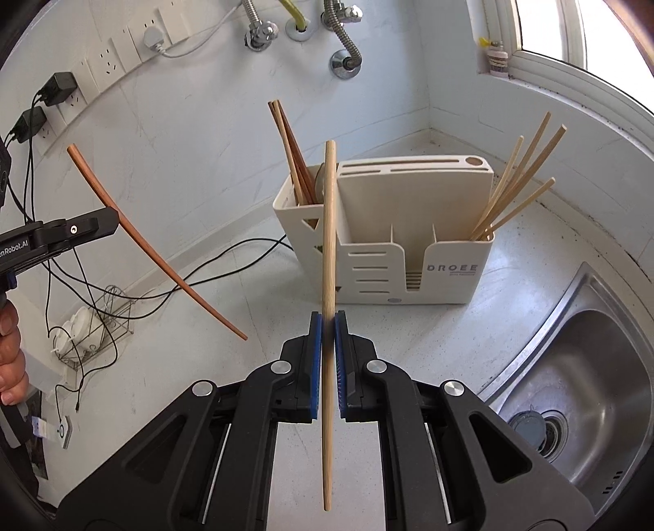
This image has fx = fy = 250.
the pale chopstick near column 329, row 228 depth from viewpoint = 0.131 metres
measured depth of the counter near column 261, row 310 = 0.372 metres
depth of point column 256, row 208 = 0.499 metres
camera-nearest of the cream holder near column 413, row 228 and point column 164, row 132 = the cream holder near column 413, row 228
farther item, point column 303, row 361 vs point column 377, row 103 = point column 377, row 103
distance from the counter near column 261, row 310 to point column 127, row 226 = 0.255 metres
